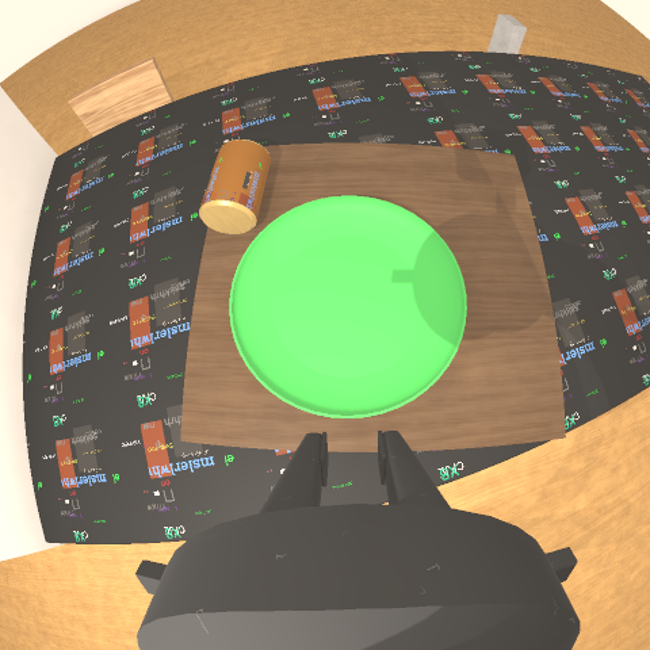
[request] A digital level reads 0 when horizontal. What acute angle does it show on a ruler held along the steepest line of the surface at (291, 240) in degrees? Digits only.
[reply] 19
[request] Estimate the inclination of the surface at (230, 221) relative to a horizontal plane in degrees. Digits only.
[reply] 90
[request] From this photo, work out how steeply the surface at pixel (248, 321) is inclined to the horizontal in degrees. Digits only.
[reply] 26
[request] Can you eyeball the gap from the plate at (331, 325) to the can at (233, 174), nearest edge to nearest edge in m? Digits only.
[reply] 0.016
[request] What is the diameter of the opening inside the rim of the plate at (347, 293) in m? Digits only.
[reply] 0.260
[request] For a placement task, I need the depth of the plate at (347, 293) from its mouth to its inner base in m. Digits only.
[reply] 0.025
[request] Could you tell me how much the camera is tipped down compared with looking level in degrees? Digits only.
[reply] 72
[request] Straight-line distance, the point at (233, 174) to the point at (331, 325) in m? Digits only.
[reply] 0.217
